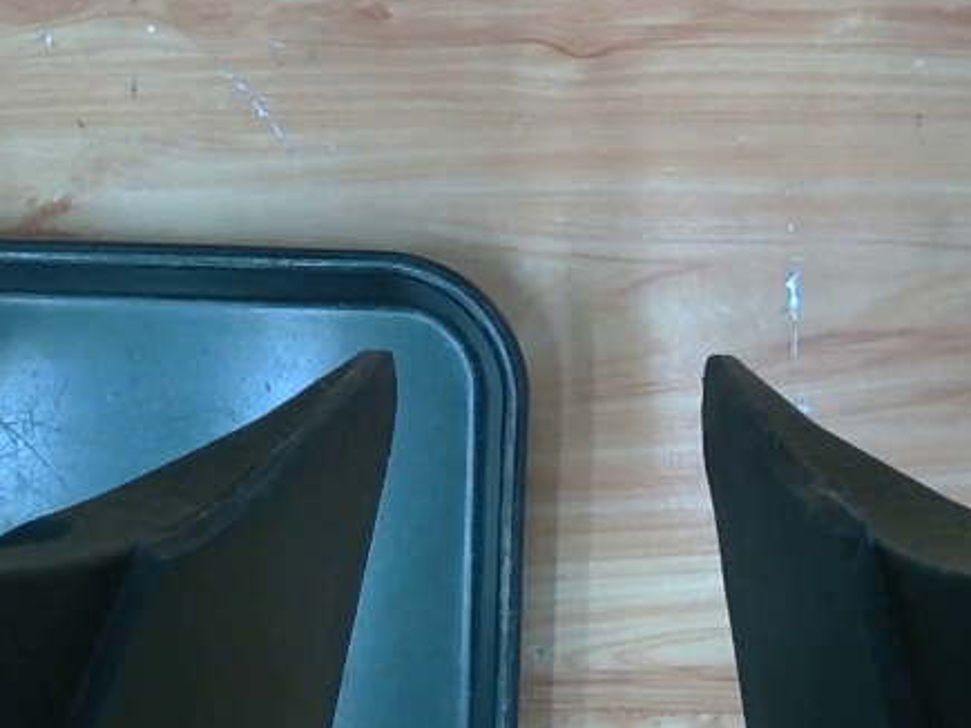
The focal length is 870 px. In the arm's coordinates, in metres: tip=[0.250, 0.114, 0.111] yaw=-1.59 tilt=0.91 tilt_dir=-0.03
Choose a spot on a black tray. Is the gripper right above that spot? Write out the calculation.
Black tray: pixel (45, 371)
Going straight down, the gripper lands at: (556, 347)
Error right in the picture: about -0.144 m
Error up in the picture: about -0.007 m
Picture right, in the arm's axes = (cos(yaw), sin(yaw)) = (cos(-1.59), sin(-1.59)) = (-0.019, -1.000)
Picture up, in the arm's axes = (-sin(yaw), cos(yaw)) = (1.000, -0.019)
Move = error right * picture right + error up * picture up = -0.144 * (-0.019, -1.000) + (-0.007) * (1.000, -0.019) = (-0.004, 0.144) m
New position = tip + move = (0.250, 0.114) + (-0.004, 0.144) = (0.246, 0.258) m
Length of the move = sqrt((-0.004)^2 + 0.144^2) = 0.144 m
Lined up (within 0.02 m)? 0.144 >= 0.02, so no
